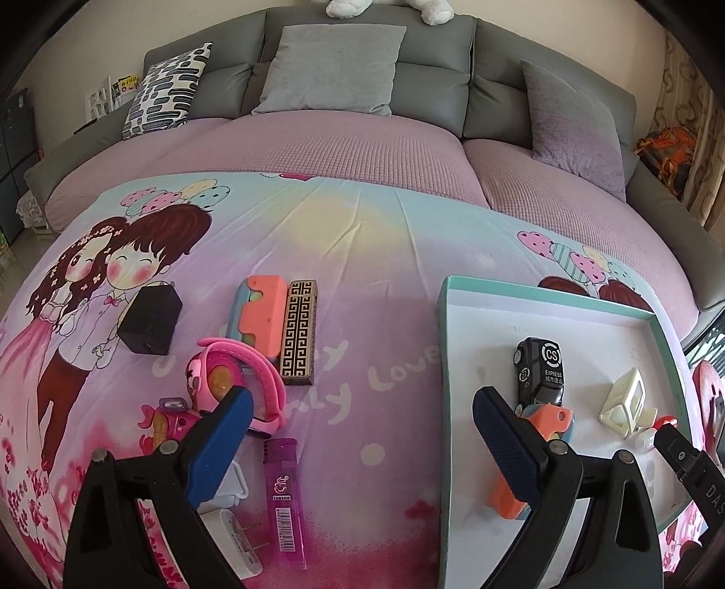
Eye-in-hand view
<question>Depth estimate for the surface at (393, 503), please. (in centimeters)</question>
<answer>Depth: 12.9 cm.</answer>
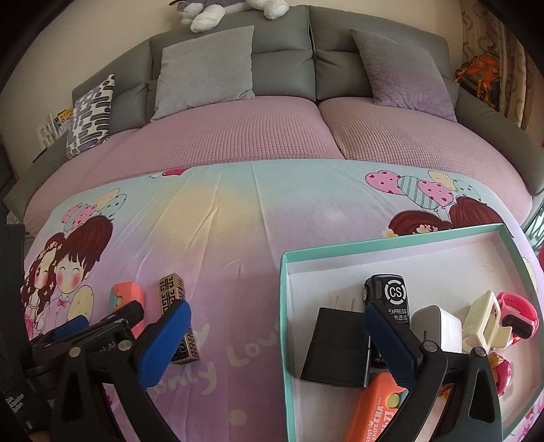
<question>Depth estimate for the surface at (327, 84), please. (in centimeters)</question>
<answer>Depth: 64.9 cm.</answer>
